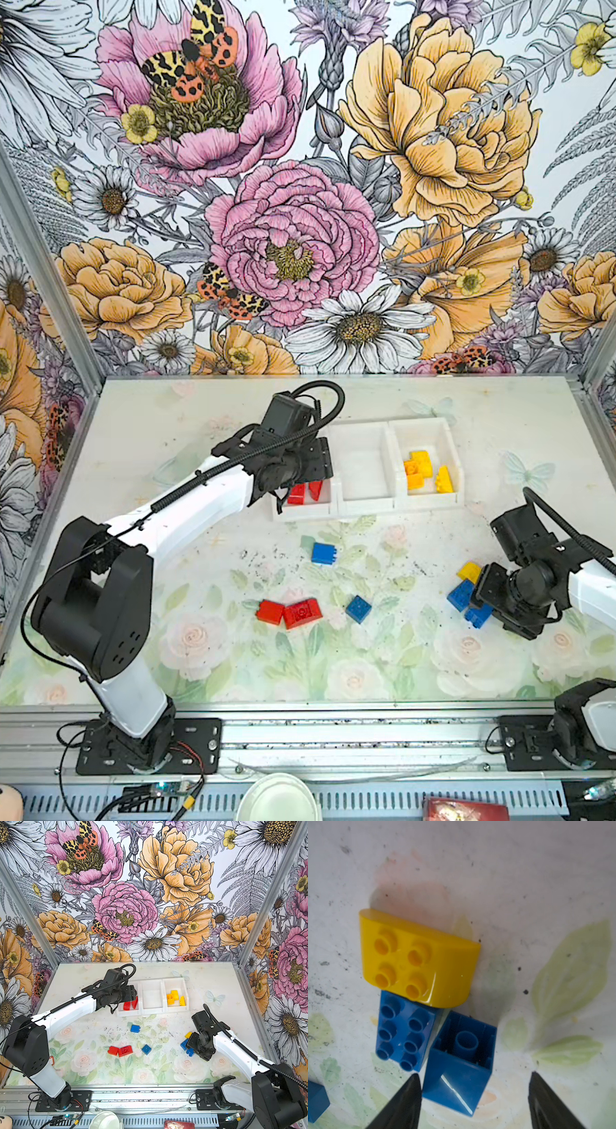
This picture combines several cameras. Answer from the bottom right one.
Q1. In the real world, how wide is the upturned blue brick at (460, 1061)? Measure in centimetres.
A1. 3.1 centimetres

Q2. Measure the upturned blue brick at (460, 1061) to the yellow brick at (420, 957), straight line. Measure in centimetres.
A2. 5.0 centimetres

